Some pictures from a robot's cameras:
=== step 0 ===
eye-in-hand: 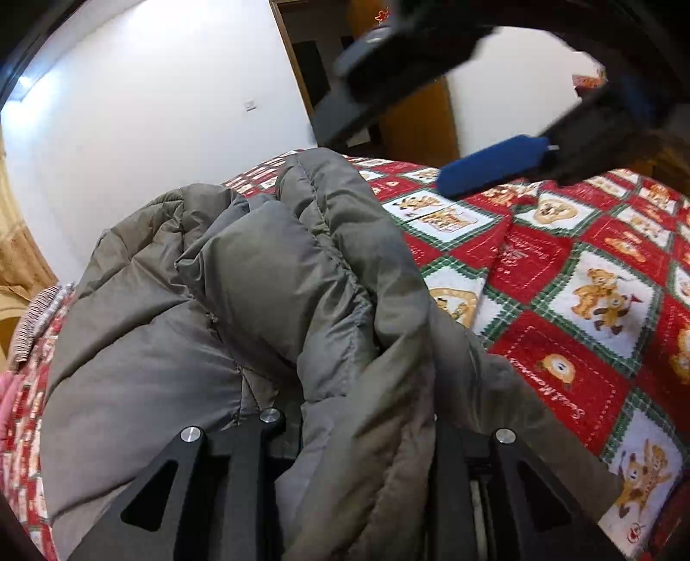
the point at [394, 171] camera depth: 0.437 metres
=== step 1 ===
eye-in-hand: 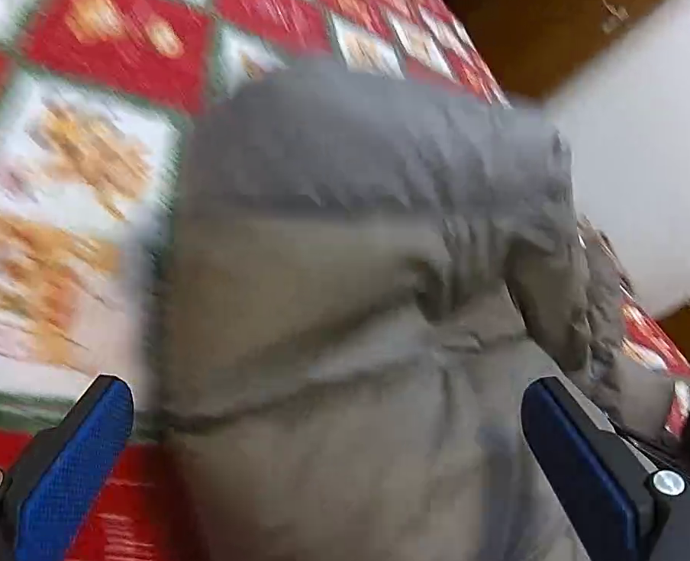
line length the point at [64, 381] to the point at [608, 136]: 2.152 metres
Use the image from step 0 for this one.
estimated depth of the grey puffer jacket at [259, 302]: 0.106 metres
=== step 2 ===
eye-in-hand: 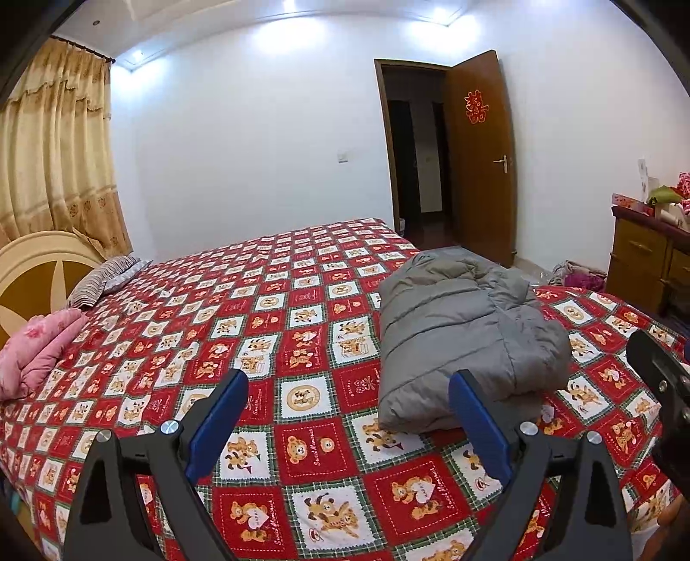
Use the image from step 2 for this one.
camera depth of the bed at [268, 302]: 0.661 metres
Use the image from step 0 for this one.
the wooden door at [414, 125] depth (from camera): 1.963 metres
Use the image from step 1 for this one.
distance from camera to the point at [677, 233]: 1.474 metres
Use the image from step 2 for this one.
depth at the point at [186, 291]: 0.848 metres
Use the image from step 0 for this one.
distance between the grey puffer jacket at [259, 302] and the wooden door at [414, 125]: 2.492 metres
